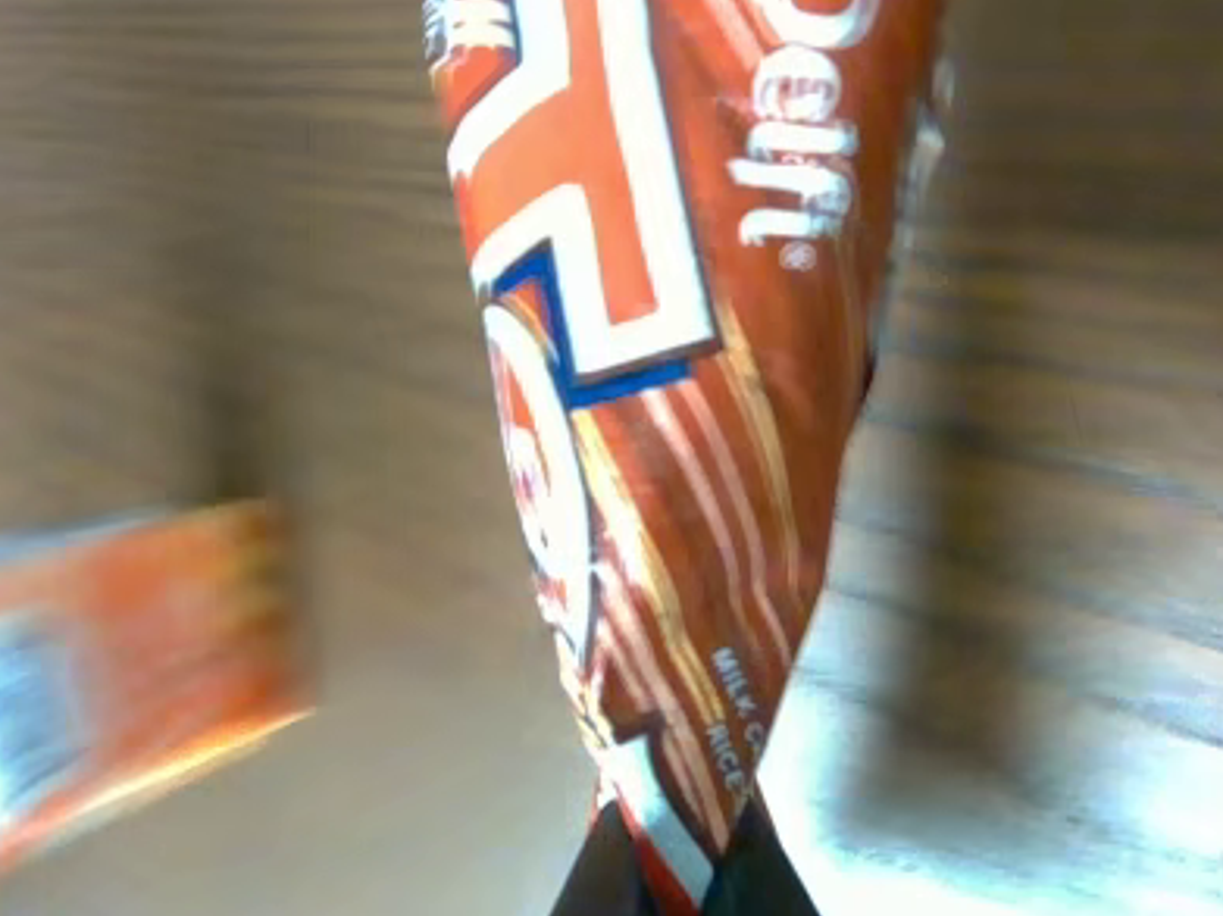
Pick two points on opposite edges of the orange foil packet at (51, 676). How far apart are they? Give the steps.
True span ≈ 5.5 cm
Opposite edges: (6, 538), (97, 817)
Span in pixels = sqrt((97 - 6)^2 + (817 - 538)^2) = 293 px
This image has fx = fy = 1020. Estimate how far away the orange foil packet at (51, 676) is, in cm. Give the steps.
Distance = focal length * true span / span in pixels = 1020 * 5.5 / 293 = 19.1 cm
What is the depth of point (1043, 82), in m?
0.145
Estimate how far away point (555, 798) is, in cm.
20.5
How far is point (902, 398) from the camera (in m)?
0.161
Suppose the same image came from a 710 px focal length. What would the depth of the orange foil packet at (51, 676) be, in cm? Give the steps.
Distance = focal length * true span / span in pixels = 710 * 5.5 / 293 = 13.3 cm
